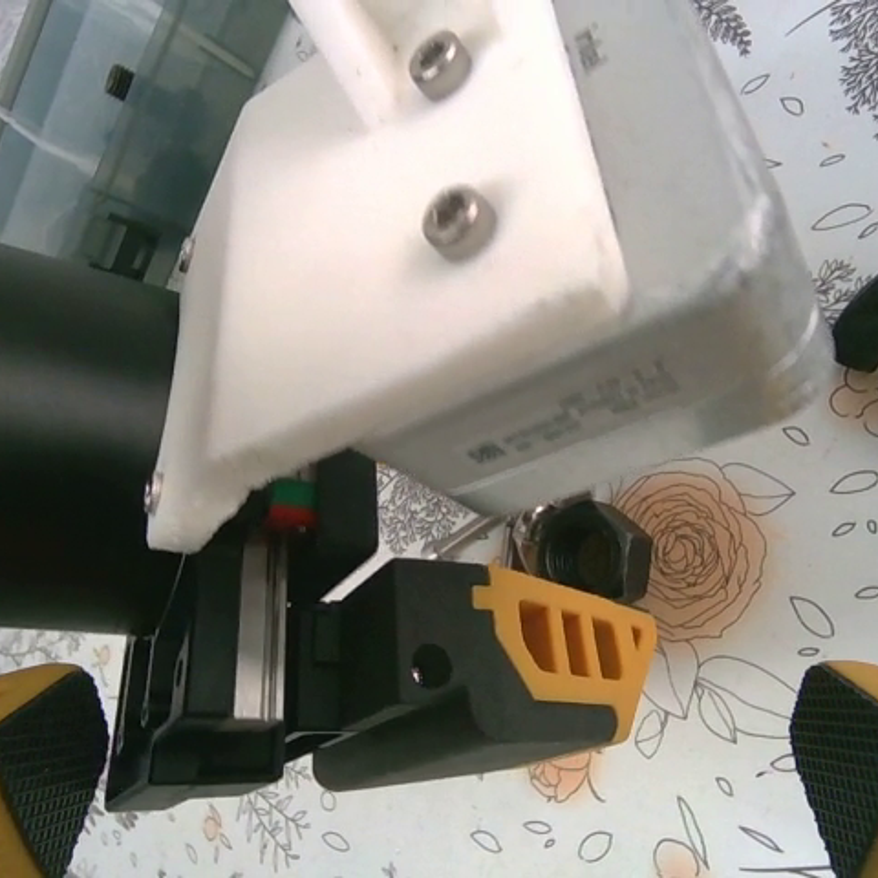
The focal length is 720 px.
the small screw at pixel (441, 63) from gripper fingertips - 7.4 cm
